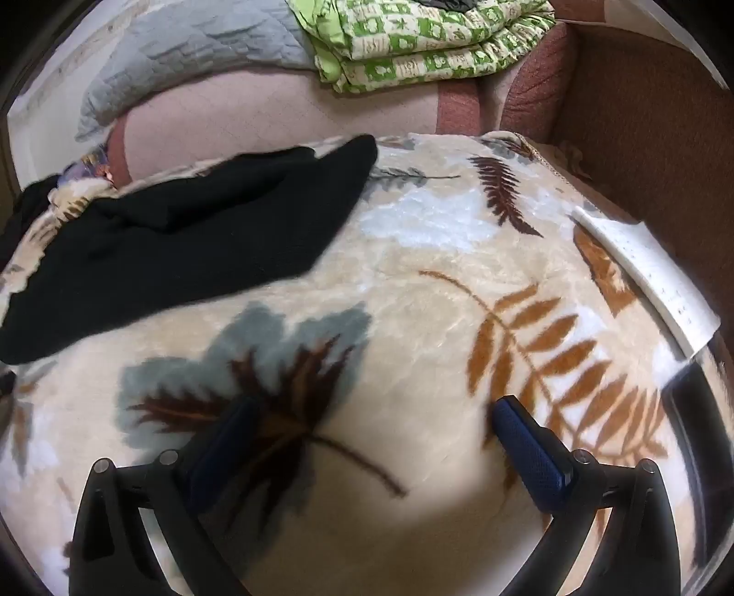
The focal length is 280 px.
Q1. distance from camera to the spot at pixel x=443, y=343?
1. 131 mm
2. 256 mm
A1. 1

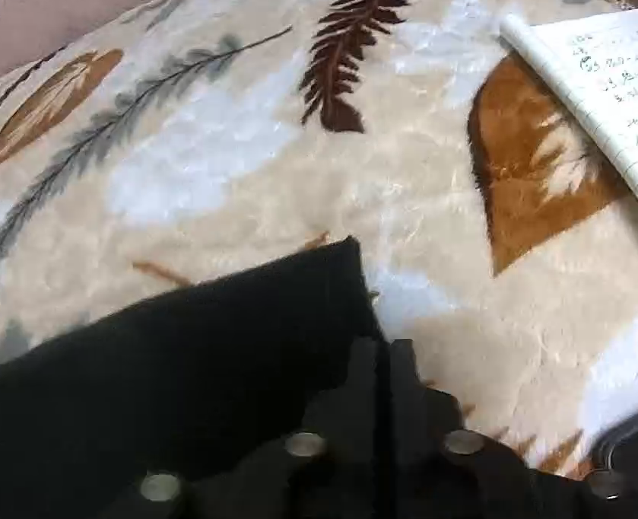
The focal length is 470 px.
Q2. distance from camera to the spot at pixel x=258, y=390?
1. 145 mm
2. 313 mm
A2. 1

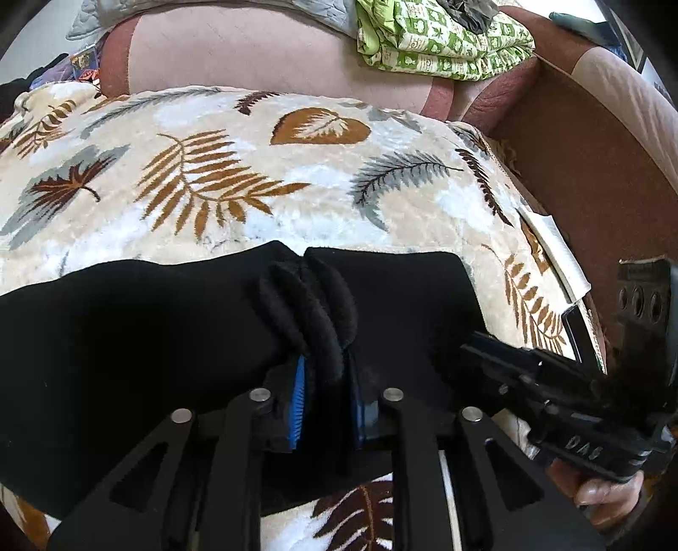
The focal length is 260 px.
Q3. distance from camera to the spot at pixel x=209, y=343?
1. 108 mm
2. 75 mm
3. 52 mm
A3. 1

